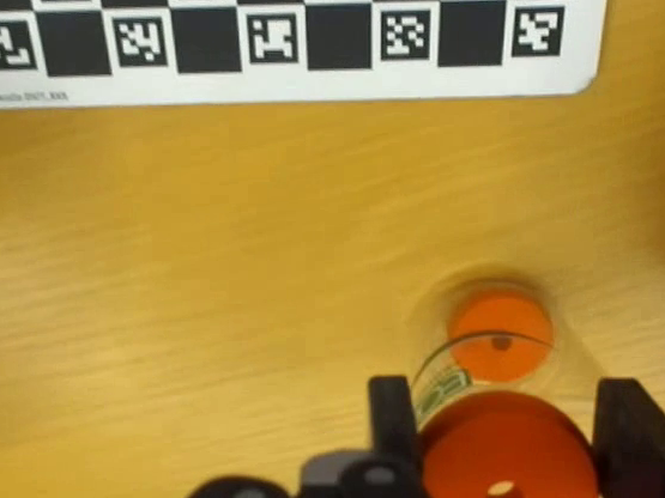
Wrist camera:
Camera-to-pixel column 638, row 479 range? A rough figure will do. Don't use digits. -> fourteen centimetres
Please give distance of pixel column 628, row 50 from pixel column 71, row 275. A rough figure will do. Don't use digits. -> twenty centimetres
Depth estimate for pixel column 68, row 105, please. A rough figure will do. Don't use digits. -> twenty-eight centimetres
Tell me if pixel column 298, row 127 is farther away than pixel column 610, row 462. Reply YES or NO. -> YES
How far from the camera would you say pixel column 628, row 50 is? A rough figure will do. Don't use digits. -> twenty-eight centimetres
